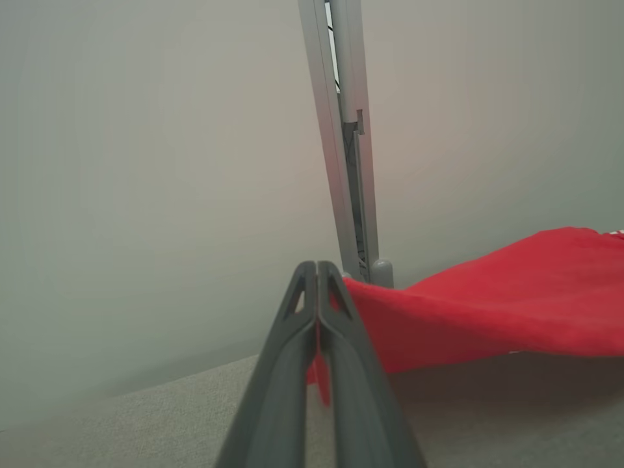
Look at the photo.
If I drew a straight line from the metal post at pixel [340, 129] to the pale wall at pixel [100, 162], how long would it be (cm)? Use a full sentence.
The real-world distance between the metal post at pixel [340, 129] and the pale wall at pixel [100, 162] is approximately 31 cm.
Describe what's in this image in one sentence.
A dark two-fingered gripper holds part of a red piece of fabric above a grey surface, with a metal post and a pale wall behind it.
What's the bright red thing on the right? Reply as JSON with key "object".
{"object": "red cloth"}
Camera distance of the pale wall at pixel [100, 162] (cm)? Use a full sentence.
The pale wall at pixel [100, 162] has a depth from the camera of 39 cm.
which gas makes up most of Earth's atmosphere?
Nitrogen
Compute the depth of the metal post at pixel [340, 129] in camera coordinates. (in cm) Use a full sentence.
The metal post at pixel [340, 129] appears at a camera distance of 45 cm.
